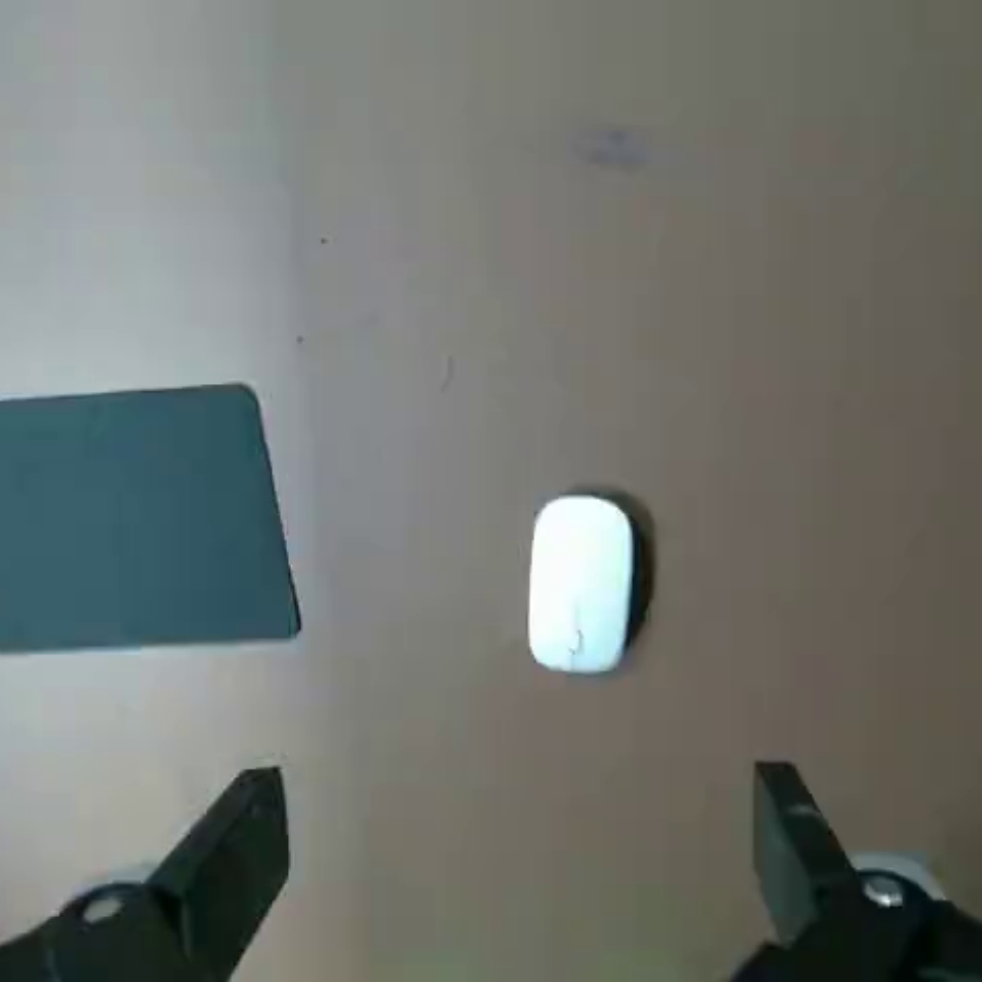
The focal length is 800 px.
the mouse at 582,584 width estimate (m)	0.058
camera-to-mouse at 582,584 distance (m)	0.456
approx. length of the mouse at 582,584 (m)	0.110
